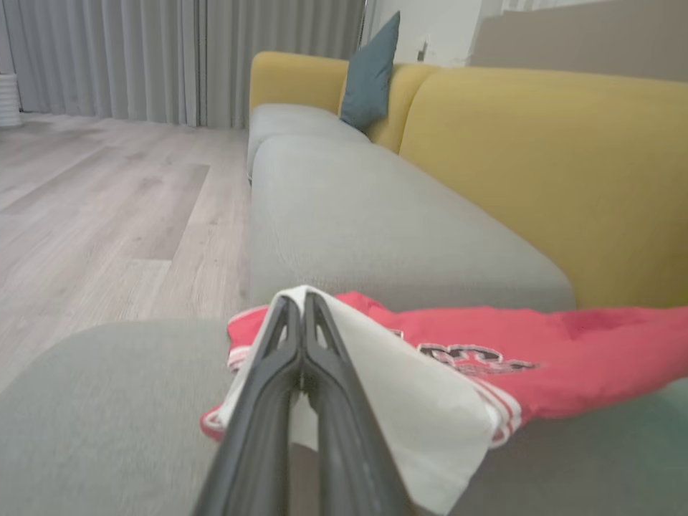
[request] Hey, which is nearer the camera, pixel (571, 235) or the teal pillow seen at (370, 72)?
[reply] pixel (571, 235)
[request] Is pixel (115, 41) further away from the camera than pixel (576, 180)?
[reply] yes
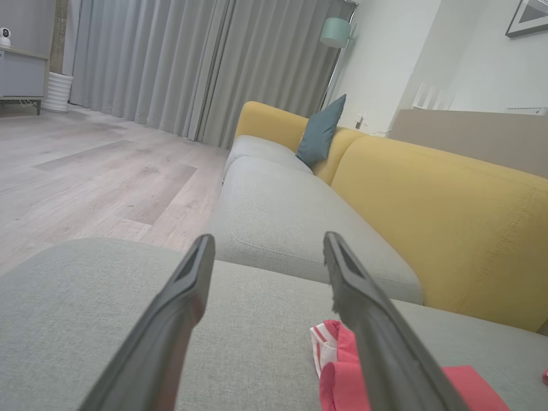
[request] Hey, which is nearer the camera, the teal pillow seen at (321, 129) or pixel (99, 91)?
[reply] the teal pillow seen at (321, 129)
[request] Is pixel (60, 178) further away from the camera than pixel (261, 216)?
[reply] yes
